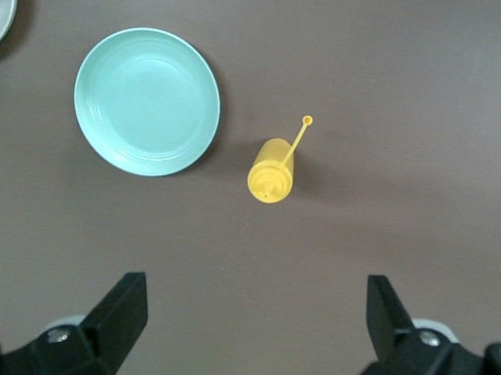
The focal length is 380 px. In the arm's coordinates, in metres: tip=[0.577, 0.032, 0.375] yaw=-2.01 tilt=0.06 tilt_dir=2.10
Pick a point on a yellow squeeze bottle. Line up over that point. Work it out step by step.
Yellow squeeze bottle: at (270, 177)
Spot straight below the gripper: (279, 165)
Offset right in the image ≈ -0.009 m
Offset up in the image ≈ -0.011 m
Image right, in the arm's axes = (cos(yaw), sin(yaw)) = (cos(-2.01), sin(-2.01)) = (-0.425, -0.905)
Image up, in the arm's axes = (-sin(yaw), cos(yaw)) = (0.905, -0.425)
Move = offset right × image right + offset up × image up = -0.009 × (-0.425, -0.905) + (-0.011) × (0.905, -0.425) = (-0.006, 0.013) m
Goal = tip + move = (0.577, 0.032) + (-0.006, 0.013) = (0.571, 0.045) m
Distance to move = √((-0.006)² + 0.013²) = 0.014 m
Lined up to begin with (within 0.02 m)? 0.014 < 0.02, so yes
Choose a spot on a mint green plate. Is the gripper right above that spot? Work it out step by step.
Mint green plate: at (147, 95)
Spot straight below the gripper: (279, 165)
Offset right in the image ≈ -0.187 m
Offset up in the image ≈ 0.072 m
Image right, in the arm's axes = (cos(yaw), sin(yaw)) = (cos(-2.01), sin(-2.01)) = (-0.425, -0.905)
Image up, in the arm's axes = (-sin(yaw), cos(yaw)) = (0.905, -0.425)
Move = offset right × image right + offset up × image up = -0.187 × (-0.425, -0.905) + 0.072 × (0.905, -0.425) = (0.145, 0.139) m
Goal = tip + move = (0.577, 0.032) + (0.145, 0.139) = (0.722, 0.171) m
Distance to move = √(0.145² + 0.139²) = 0.201 m
Lined up (within 0.02 m)? 0.201 ≥ 0.02, so no
